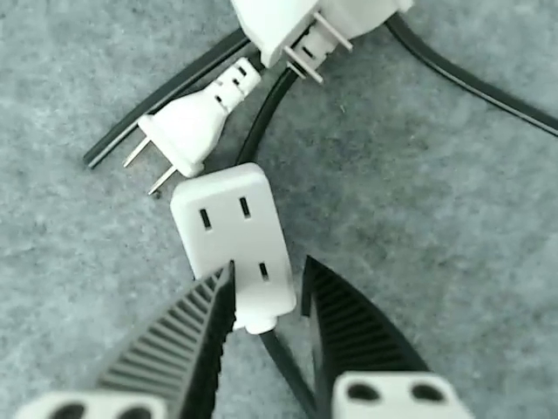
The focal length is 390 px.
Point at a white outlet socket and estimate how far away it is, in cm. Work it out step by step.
Position in the image: (229, 229)
Edge pixels: (212, 173), (261, 332)
Span in the image = √((261 − 212)² + (332 − 173)²) = 166 px
Physical span ≈ 5.2 cm
Distance from the camera = focal length × physical span ÷ span in the image = 390 × 5.2 ÷ 166 = 12.2 cm
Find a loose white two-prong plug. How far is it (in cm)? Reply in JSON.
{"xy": [186, 139], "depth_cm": 11.9}
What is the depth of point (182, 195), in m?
0.113
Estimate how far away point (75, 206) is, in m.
0.135
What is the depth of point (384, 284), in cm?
14.1
